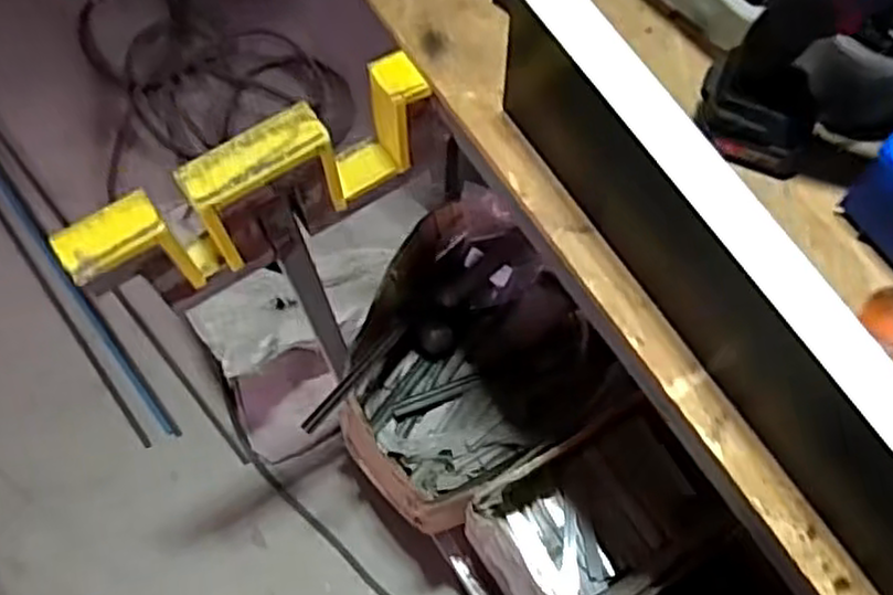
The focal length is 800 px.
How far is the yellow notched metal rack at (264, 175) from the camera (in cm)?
70.6
